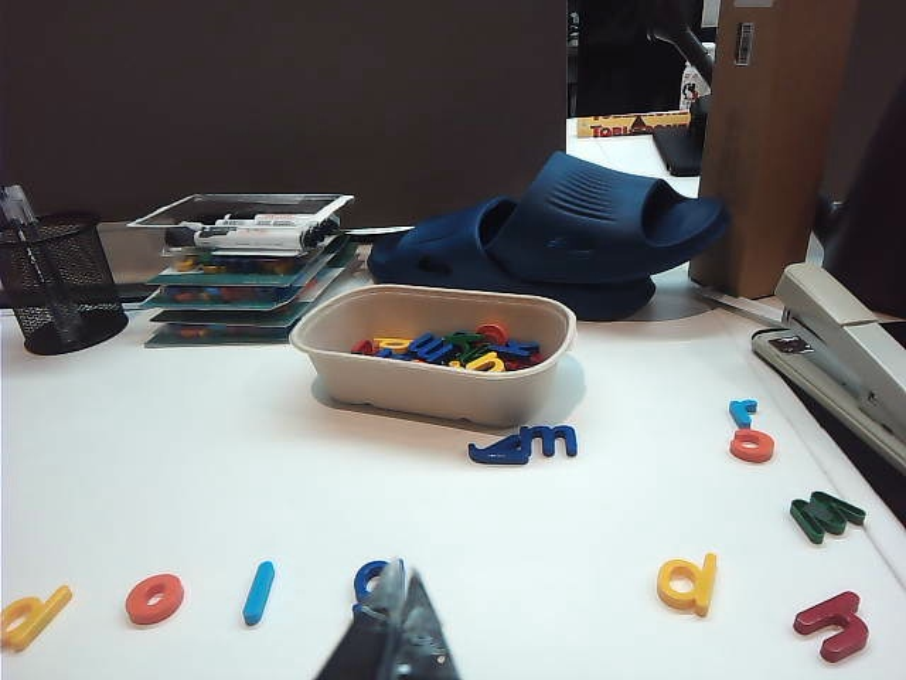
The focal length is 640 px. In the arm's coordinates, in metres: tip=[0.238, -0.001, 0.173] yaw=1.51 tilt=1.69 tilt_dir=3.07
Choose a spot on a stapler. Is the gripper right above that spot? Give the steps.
Stapler: pixel (843, 356)
Spot straight below the gripper: below the image
Offset right in the image ≈ 0.221 m
Offset up in the image ≈ 0.279 m
Image right, in the arm's axes = (cos(yaw), sin(yaw)) = (cos(1.51), sin(1.51)) = (0.061, 0.998)
Image up, in the arm's axes = (-sin(yaw), cos(yaw)) = (-0.998, 0.061)
Move = offset right × image right + offset up × image up = 0.221 × (0.061, 0.998) + 0.279 × (-0.998, 0.061) = (-0.265, 0.238) m
Target = tip + move = (0.238, -0.001) + (-0.265, 0.238) = (-0.027, 0.237) m
Length of the move = √((-0.265)² + 0.238²) = 0.356 m
Lined up (within 0.02 m)? 0.356 ≥ 0.02, so no
